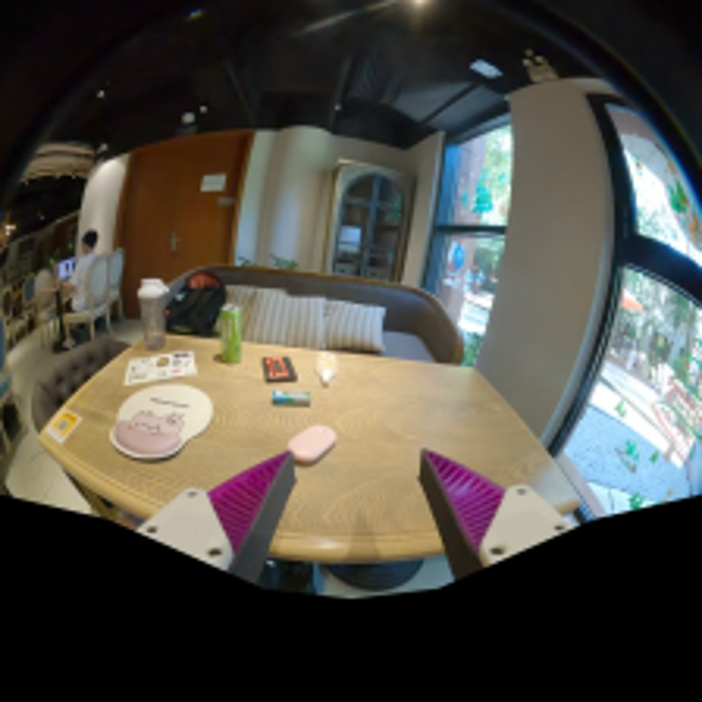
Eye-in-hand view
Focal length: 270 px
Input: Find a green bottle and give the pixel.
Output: (x=230, y=330)
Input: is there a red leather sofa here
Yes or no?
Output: no
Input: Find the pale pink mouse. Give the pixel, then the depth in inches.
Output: (x=314, y=443), 18.0 inches
